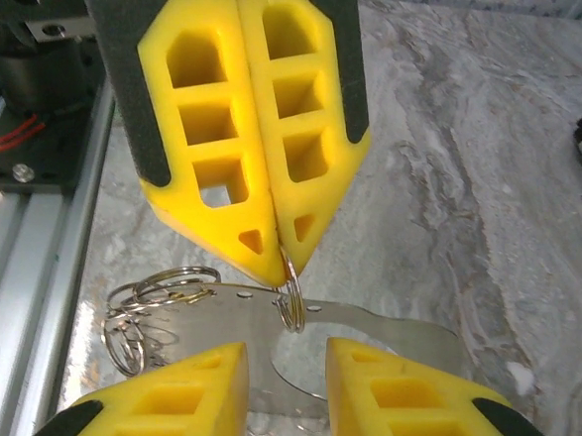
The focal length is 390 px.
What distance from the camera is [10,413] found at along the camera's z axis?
0.677 ft

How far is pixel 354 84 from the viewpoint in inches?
3.38

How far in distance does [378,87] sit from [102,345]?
14.52 inches

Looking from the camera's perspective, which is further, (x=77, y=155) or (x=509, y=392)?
(x=77, y=155)

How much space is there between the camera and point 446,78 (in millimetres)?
468

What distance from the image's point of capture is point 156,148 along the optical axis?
7.4 centimetres

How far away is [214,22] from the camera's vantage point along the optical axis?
0.238 feet

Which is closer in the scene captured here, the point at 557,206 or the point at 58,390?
the point at 58,390

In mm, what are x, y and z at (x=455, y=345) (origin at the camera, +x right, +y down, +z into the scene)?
(114, 89, 271)

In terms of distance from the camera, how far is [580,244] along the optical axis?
1.140 ft

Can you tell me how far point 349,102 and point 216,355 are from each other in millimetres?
62

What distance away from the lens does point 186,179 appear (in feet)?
0.252

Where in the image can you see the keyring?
(291, 295)

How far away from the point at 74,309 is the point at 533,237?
1.210 ft

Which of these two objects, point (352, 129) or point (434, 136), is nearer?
point (352, 129)

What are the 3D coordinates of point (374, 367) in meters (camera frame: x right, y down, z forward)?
(0.016, 0.029, 0.075)

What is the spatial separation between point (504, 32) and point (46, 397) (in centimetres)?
68.5

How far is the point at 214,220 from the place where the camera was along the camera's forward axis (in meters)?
0.081
